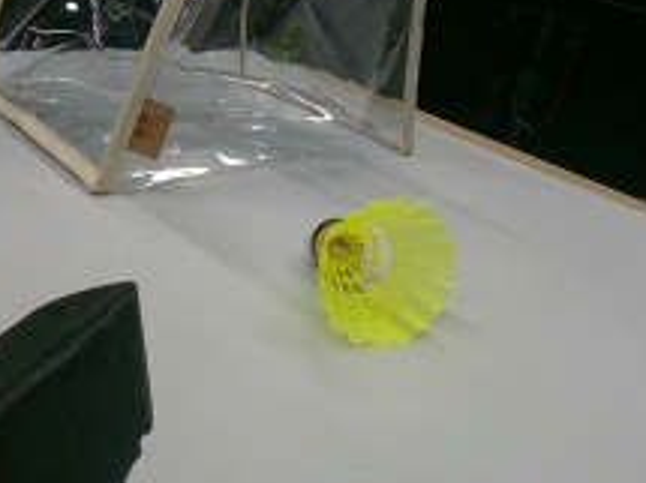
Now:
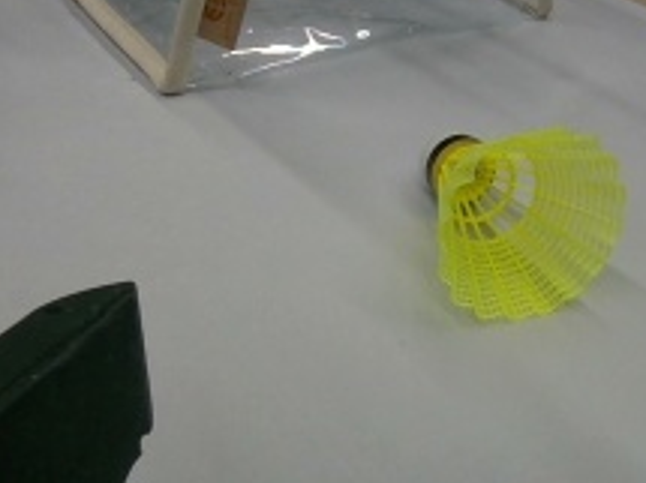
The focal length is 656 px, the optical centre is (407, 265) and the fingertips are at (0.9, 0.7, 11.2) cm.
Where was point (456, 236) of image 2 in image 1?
[334, 291]
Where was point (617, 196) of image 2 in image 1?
[449, 252]
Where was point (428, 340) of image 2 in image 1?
[312, 358]
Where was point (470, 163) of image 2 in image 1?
[342, 237]
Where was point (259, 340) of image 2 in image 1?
[180, 359]
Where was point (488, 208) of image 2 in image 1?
[359, 272]
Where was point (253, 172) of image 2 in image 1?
[172, 248]
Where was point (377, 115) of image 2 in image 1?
[272, 213]
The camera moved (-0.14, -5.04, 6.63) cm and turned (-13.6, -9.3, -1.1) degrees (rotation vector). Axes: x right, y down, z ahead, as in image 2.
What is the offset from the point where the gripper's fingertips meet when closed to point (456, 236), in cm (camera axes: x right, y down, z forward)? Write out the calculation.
In image 1: (334, 291)
Lens distortion: small
Corrected for the turn = (334, 291) rotated by (13.6, 9.3, 1.1) degrees = (442, 133)
Shift in y = 133 - 236 = -103 px
Pixels from centre = 133 - 265 = -132 px
Depth = (focal length * move down - pixels from centre * move ahead) / shift = (656 * (-5.04) - (-132) * 6.63) / (-103) = (-3306.24 - (-875.16)) / (-103) = -2431.08 / (-103) = 23.6 cm
Right of the camera = (x - centre x) * depth / focal length = (456 - 407) * 23.6 / 656 = 1.8 cm
Down from the camera = (y - centre y) * depth / focal length = (236 - 265) * 23.6 / 656 = -1.0 cm
Offset = (right, down, depth) - fingertips = (1.8, -1.0, 23.6) - (0.9, 0.7, 11.2) = (0.9, -1.7, 12.4) cm
Between the fingers? no
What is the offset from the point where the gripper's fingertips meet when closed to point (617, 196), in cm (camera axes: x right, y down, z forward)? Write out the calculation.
In image 1: (449, 252)
Lens distortion: small
Corrected for the turn = (449, 252) rotated by (13.6, 9.3, 1.1) degrees = (564, 92)
Shift in y = 92 - 196 = -104 px
Pixels from centre = 92 - 265 = -173 px
Depth = (focal length * move down - pixels from centre * move ahead) / shift = (656 * (-5.04) - (-173) * 6.63) / (-104) = (-3306.24 - (-1146.99)) / (-104) = -2159.25 / (-104) = 20.8 cm
Right of the camera = (x - centre x) * depth / focal length = (617 - 407) * 20.8 / 656 = 6.7 cm
Down from the camera = (y - centre y) * depth / focal length = (196 - 265) * 20.8 / 656 = -2.2 cm
Offset = (right, down, depth) - fingertips = (6.7, -2.2, 20.8) - (0.9, 0.7, 11.2) = (5.8, -2.9, 9.6) cm
Between the fingers? no
